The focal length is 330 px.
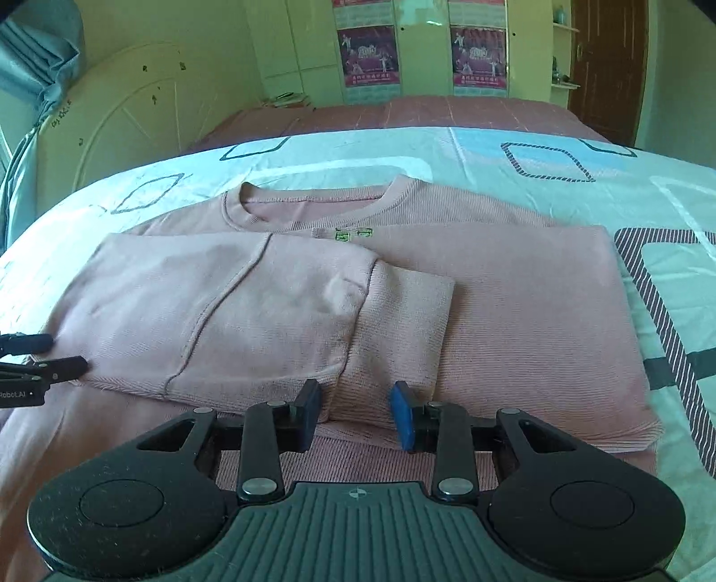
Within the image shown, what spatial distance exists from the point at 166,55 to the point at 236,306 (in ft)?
5.28

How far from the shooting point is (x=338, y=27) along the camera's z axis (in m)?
1.63

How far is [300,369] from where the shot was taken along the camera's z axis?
0.582ft

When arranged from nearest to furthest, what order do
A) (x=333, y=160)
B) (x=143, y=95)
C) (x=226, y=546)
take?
(x=226, y=546), (x=333, y=160), (x=143, y=95)

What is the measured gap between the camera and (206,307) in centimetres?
21.9

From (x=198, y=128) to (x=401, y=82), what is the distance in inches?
54.18

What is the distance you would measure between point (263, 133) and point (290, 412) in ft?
5.31

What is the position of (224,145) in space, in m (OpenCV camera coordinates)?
(-0.604, -0.742, 1.296)

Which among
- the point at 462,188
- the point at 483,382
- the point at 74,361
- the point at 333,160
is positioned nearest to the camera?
the point at 483,382

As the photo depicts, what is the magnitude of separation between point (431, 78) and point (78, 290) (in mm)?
2342

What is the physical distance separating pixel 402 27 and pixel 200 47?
1273 millimetres

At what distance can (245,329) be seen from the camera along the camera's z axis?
0.20 metres

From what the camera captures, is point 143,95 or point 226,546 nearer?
point 226,546

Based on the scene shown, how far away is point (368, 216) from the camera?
27.5 centimetres

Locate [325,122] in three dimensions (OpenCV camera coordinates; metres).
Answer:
(-0.161, -0.918, 1.455)

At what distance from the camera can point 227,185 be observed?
14.83 inches

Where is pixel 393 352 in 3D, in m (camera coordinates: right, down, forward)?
(0.019, 0.023, 0.178)

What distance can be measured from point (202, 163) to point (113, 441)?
1.502 ft

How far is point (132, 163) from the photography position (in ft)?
3.27

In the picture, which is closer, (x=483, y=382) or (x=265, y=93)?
(x=483, y=382)

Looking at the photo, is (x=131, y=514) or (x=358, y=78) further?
(x=358, y=78)

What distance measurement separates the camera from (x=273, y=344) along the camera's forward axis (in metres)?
0.19

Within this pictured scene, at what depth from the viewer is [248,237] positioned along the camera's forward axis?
0.26 m
